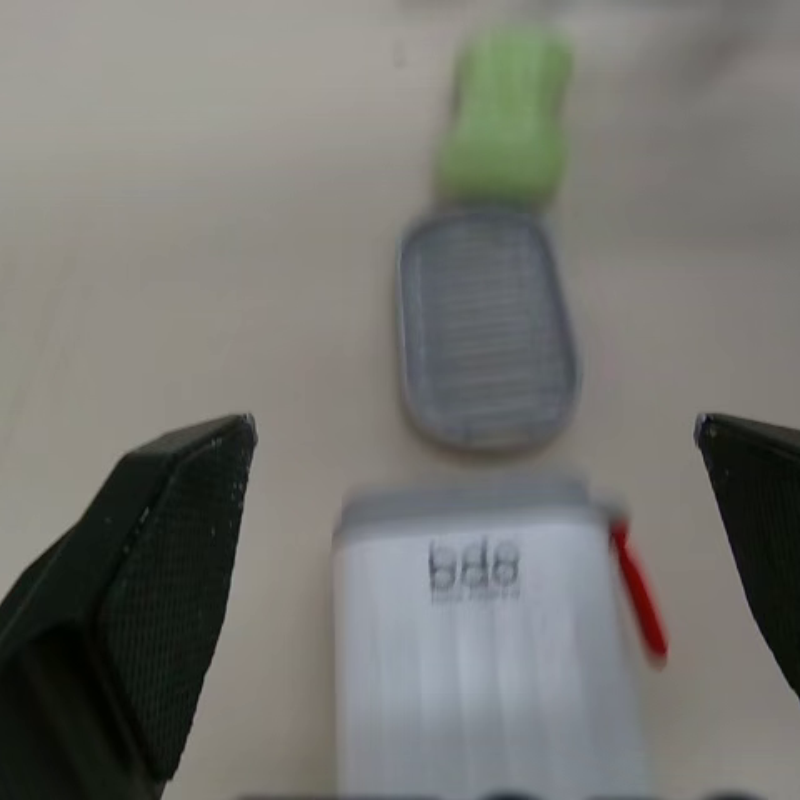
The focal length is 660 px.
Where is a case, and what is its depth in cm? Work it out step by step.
Pixel: (470, 634)
Edges: (334, 641), (626, 633)
Apparent size = √((626 - 334)² + (641 - 633)²) = 292 px
Real size ≈ 5.5 cm
Depth = focal length × real size / apparent size = 660 × 5.5 / 292 = 12.4 cm
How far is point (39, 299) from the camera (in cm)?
23.1
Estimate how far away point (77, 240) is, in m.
0.245
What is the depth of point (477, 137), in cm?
23.1
